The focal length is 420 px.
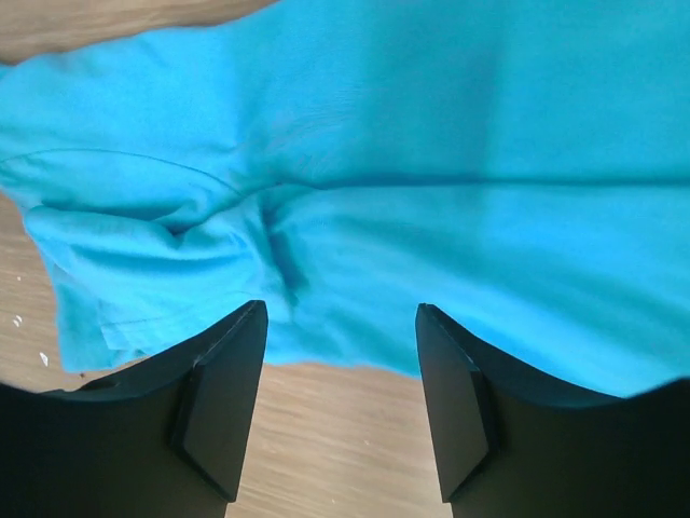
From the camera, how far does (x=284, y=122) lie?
20.2cm

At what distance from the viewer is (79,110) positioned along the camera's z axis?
238 millimetres

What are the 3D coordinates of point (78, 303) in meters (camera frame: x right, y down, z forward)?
(-0.202, 0.034, 0.315)

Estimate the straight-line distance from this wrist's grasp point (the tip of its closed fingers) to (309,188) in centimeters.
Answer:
8.2

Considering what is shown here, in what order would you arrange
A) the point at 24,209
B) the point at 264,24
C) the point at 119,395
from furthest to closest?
1. the point at 24,209
2. the point at 264,24
3. the point at 119,395

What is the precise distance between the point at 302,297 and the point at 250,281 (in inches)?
1.18

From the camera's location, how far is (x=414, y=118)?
18.4cm

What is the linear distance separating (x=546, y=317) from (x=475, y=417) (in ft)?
0.456

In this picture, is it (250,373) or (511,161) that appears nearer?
(250,373)

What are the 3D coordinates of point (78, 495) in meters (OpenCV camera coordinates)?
(-0.033, 0.029, 0.051)

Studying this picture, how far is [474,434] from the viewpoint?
0.080 metres

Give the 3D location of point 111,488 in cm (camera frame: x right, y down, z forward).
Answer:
(-3.3, 3.2, 5.8)

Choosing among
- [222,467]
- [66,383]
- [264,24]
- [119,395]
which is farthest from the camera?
[66,383]

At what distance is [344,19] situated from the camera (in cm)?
17.5

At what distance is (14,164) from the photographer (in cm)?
26.4

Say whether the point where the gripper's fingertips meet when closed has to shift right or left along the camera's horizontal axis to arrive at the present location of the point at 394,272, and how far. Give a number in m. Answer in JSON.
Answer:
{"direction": "right", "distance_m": 0.027}

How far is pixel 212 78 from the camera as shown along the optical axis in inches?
7.98

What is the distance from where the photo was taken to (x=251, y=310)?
0.129 m

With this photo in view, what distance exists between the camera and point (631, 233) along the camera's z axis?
172mm

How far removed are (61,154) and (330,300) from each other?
0.617 ft

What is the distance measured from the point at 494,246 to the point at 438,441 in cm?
10.6

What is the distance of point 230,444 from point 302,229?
12.7 centimetres

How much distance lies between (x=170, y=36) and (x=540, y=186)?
7.35 inches

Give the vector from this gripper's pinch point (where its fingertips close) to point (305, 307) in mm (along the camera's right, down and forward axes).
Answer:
(-21, 10, 92)

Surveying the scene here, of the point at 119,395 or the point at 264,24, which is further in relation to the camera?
the point at 264,24

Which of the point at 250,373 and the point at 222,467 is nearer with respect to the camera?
the point at 222,467

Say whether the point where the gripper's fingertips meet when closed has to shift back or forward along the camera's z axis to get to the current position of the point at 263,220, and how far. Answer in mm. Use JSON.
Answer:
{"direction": "forward", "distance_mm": 62}
